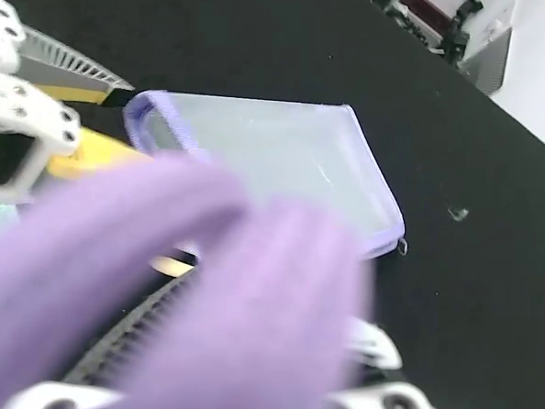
Input: Is the spot at pixel (410,103) nearer to the camera than the spot at pixel (475,384), or the other way round?
Output: spot at pixel (475,384)
Input: Tell me: the spot at pixel (330,91) or the spot at pixel (50,3), which is nearer the camera?
Output: spot at pixel (50,3)
Input: Less than 0.2 m from the camera: is that where the spot at pixel (153,47) is?
Output: No.
Input: 0.8 m: is the spot at pixel (388,292) farther than that from the camera?
Output: No.
Input: What is the direct line distance between the spot at pixel (388,292) and the spot at pixel (410,103) (m)?
Output: 0.192
